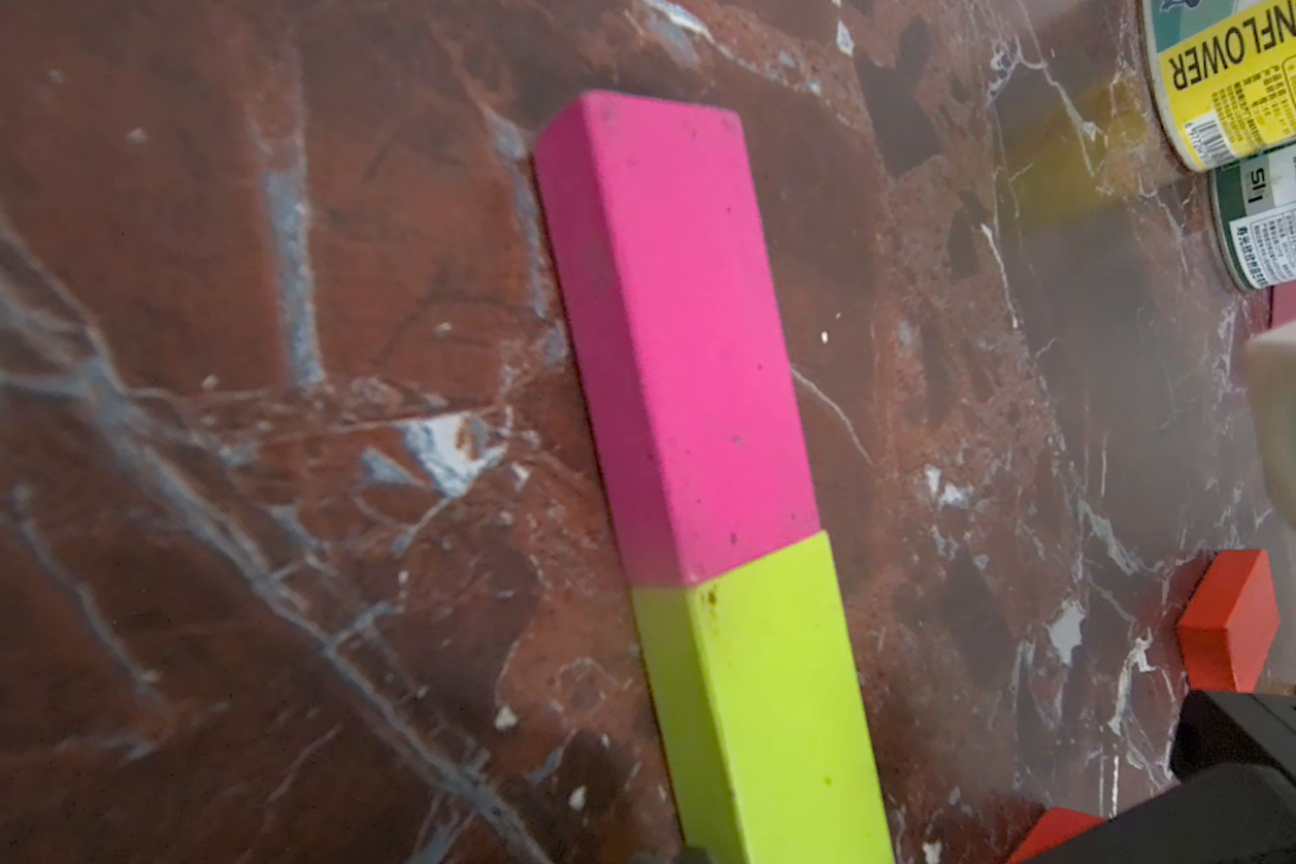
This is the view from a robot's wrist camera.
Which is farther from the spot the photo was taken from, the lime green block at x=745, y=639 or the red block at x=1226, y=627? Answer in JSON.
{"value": "red block"}

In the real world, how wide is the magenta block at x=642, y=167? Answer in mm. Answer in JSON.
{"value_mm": 30}

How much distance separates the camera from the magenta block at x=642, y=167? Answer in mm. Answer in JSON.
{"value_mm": 89}

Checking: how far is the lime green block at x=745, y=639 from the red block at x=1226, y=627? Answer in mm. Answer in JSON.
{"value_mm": 218}

